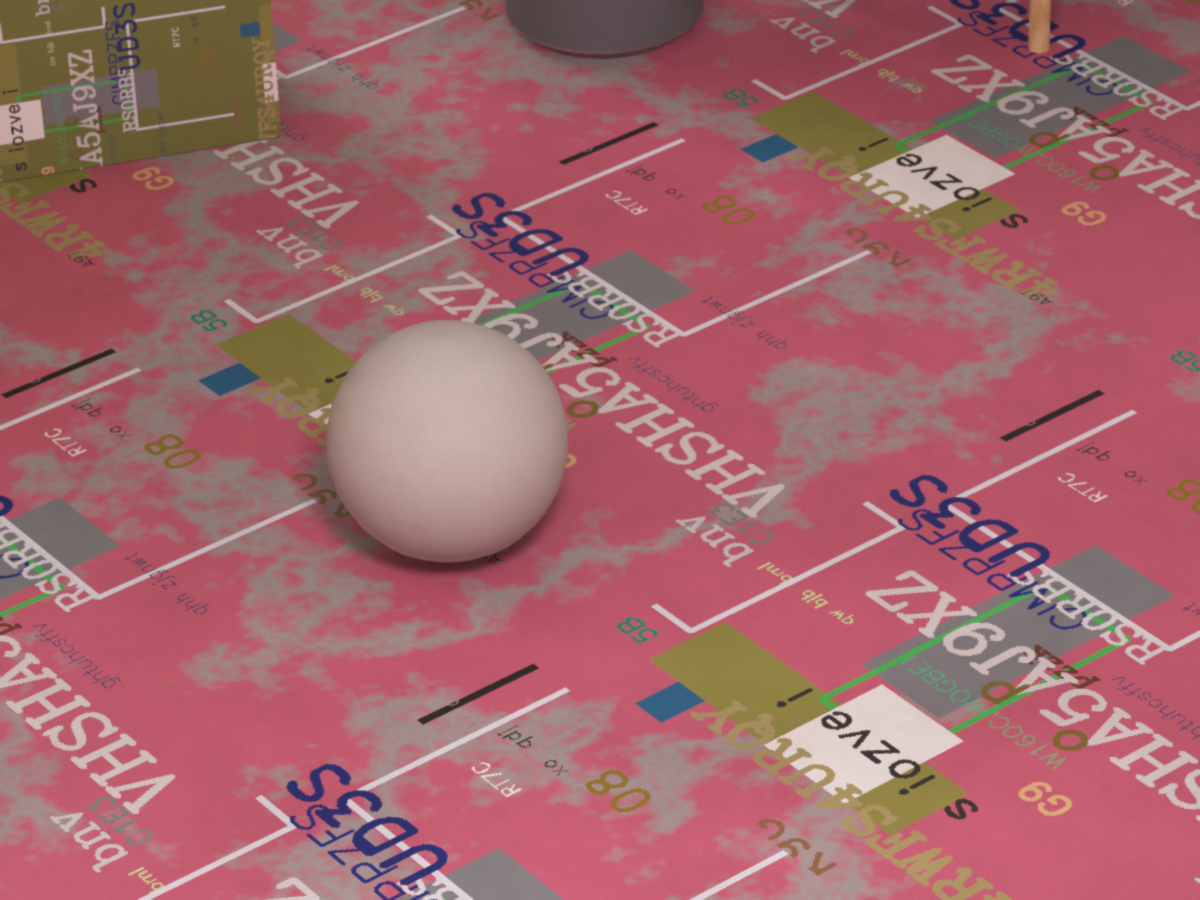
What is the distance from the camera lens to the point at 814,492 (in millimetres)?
1307

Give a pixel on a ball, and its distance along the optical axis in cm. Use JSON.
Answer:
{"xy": [447, 441], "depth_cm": 124.0}

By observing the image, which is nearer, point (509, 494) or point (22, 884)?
point (22, 884)

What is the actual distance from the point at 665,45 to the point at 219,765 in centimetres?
40.2

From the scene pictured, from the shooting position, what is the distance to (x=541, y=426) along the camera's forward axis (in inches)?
49.34

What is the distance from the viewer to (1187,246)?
1412 millimetres

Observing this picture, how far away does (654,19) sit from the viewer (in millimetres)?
1512

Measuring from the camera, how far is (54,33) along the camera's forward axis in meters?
1.44

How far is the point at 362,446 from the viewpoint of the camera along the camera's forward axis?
124.8 centimetres

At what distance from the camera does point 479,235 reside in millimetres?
1429

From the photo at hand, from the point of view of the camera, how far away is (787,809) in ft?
3.90

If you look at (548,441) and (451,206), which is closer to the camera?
(548,441)

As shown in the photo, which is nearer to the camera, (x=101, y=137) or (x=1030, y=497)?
(x=1030, y=497)

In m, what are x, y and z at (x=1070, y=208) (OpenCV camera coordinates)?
(0.146, -0.075, 1.432)

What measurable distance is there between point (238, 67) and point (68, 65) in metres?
0.06

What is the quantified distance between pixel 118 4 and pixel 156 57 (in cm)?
2.3

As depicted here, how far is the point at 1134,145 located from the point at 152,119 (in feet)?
1.02

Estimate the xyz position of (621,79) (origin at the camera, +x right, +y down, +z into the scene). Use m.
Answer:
(0.007, -0.121, 1.508)
